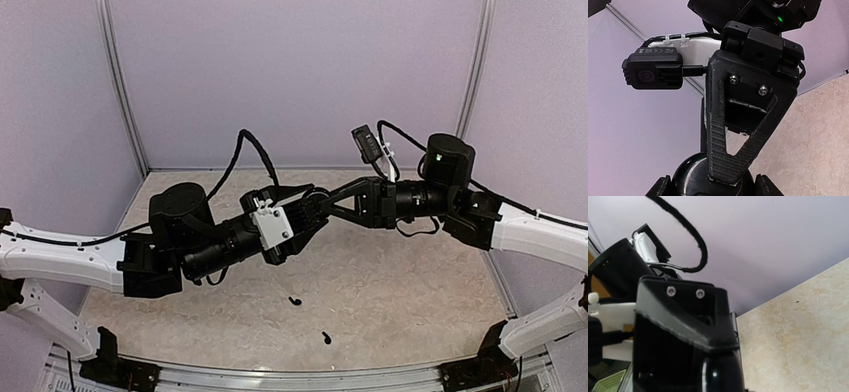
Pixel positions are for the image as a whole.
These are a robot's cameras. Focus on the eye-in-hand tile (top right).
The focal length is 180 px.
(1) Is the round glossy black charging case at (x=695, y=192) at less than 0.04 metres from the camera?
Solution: No.
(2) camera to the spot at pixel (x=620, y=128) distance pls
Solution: 60.2 centimetres.
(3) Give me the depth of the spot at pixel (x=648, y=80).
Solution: 14.6 centimetres.
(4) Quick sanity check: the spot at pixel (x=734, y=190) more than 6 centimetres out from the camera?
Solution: Yes.
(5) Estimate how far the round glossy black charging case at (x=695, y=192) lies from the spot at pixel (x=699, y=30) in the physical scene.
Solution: 69.0 centimetres.
